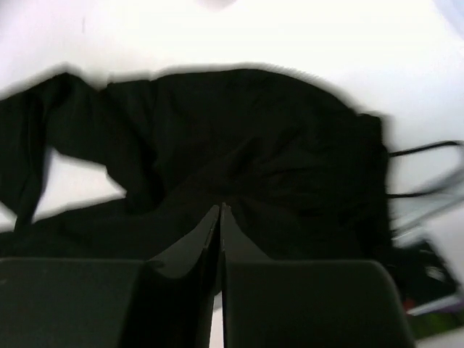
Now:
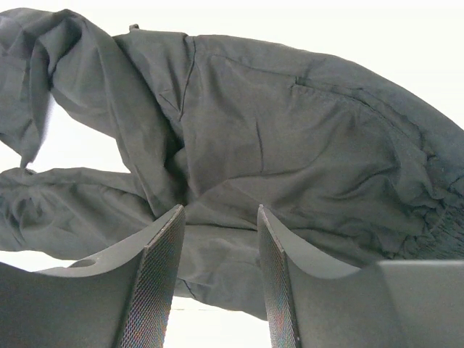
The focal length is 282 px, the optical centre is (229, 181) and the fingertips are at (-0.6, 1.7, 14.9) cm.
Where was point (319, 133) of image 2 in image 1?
[250, 115]
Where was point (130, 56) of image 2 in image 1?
[112, 96]
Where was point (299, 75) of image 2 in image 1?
[229, 80]
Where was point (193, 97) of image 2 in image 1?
[159, 116]
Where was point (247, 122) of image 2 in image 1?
[201, 122]
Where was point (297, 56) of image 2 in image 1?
[225, 70]
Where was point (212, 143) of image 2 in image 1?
[178, 147]
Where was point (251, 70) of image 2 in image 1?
[198, 84]
